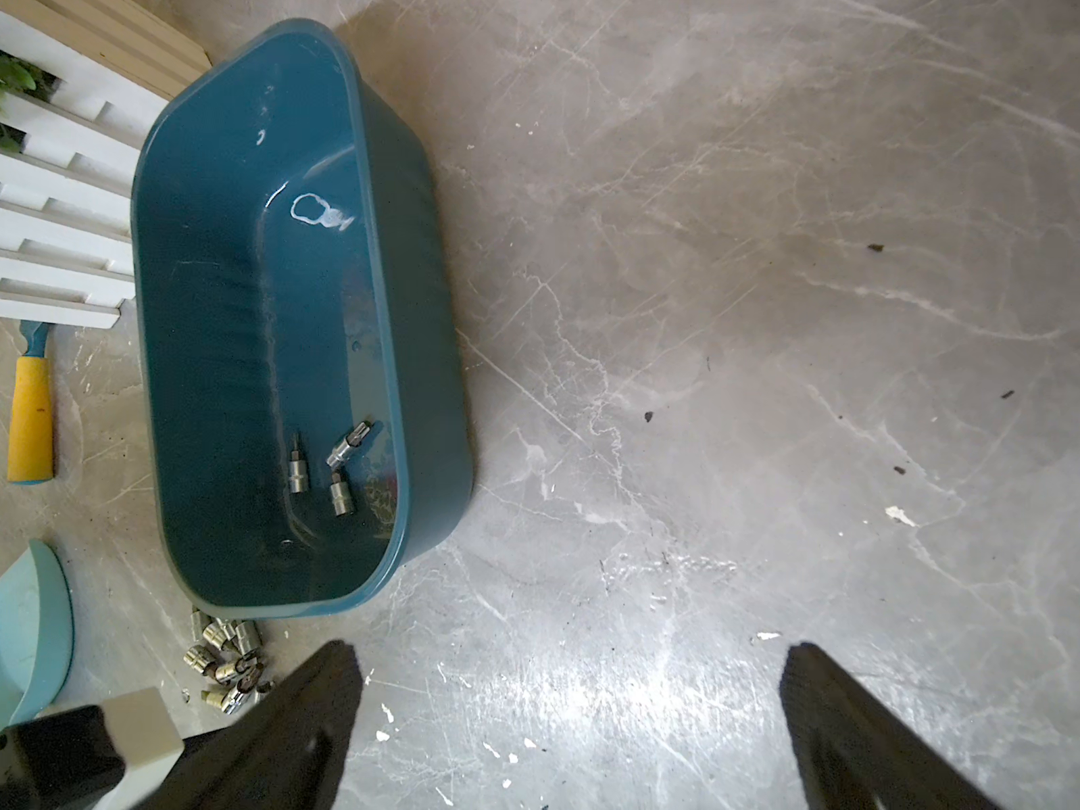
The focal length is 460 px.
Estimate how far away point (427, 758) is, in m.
0.253
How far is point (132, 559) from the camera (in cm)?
36.1
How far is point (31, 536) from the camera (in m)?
0.421
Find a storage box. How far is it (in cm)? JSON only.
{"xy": [433, 349], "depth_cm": 21.6}
